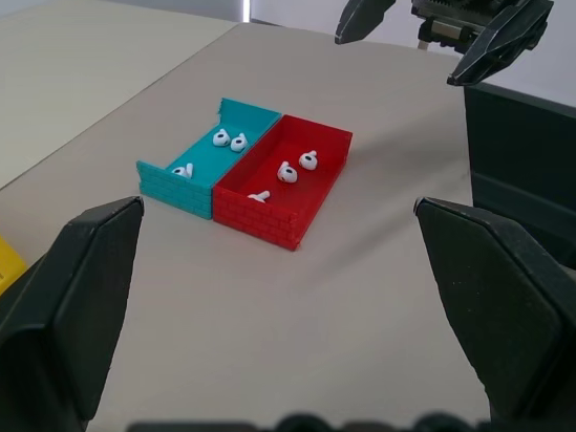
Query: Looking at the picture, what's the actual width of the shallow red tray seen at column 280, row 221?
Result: Approx. 7.8 centimeters.
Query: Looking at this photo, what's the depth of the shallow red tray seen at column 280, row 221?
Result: Approx. 29.9 centimeters.
